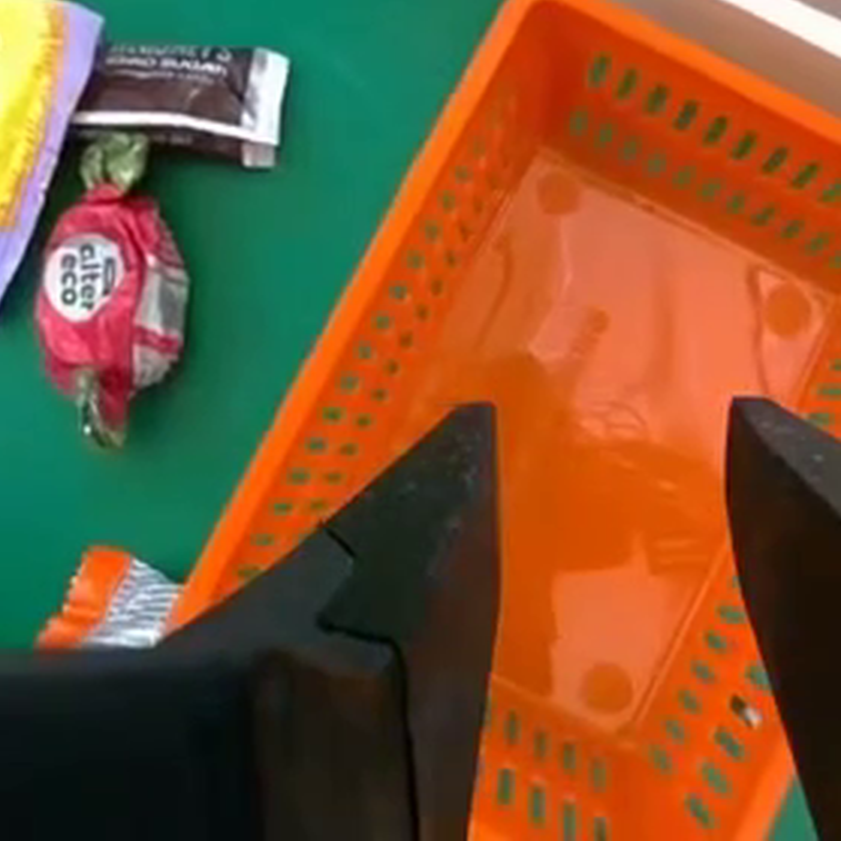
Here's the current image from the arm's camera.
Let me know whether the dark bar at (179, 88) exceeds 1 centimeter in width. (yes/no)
Yes.

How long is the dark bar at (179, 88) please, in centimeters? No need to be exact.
4

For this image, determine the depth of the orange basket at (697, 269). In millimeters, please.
244

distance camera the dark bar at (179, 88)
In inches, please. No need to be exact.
9

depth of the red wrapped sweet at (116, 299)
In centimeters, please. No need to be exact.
22

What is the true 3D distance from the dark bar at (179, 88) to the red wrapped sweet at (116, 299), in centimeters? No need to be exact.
5

